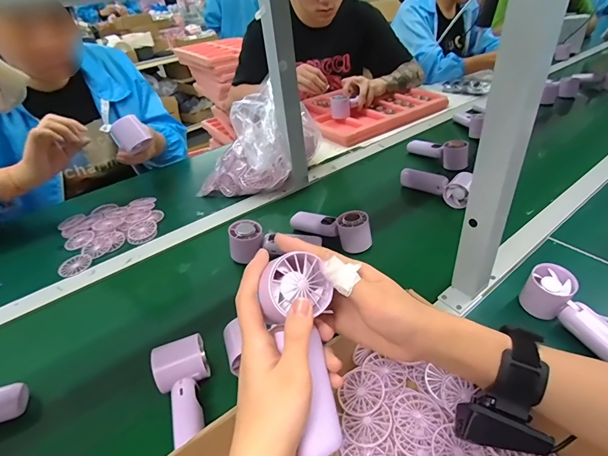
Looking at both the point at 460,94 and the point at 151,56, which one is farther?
the point at 151,56

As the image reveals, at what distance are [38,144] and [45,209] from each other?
0.927 feet

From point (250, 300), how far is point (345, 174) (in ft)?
2.872

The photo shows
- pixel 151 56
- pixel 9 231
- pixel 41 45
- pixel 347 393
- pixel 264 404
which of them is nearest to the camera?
pixel 264 404

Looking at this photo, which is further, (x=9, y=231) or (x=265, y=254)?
(x=9, y=231)

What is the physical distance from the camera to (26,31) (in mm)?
677

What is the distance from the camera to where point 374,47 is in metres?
1.159

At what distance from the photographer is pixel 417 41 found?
1270mm

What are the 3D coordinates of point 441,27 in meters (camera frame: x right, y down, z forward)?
(0.498, -0.724, 1.267)

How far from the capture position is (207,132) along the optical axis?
1.985 meters

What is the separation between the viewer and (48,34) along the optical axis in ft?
2.341

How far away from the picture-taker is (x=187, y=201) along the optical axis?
31.87 inches

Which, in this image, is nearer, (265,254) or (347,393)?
(265,254)

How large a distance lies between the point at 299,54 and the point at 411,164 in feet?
1.983

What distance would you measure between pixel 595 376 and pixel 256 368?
25.8cm

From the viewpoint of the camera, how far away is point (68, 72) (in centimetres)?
82.9

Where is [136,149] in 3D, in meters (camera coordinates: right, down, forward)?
(-0.324, -0.153, 0.741)

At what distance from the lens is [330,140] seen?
3.114ft

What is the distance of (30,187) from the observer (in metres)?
0.700

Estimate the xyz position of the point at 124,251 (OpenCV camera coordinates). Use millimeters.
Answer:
(-320, 42, 685)

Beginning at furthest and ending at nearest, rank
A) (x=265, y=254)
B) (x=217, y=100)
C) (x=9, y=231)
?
(x=217, y=100)
(x=9, y=231)
(x=265, y=254)

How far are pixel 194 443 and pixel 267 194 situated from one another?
1.721 feet

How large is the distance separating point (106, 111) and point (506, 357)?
959 mm
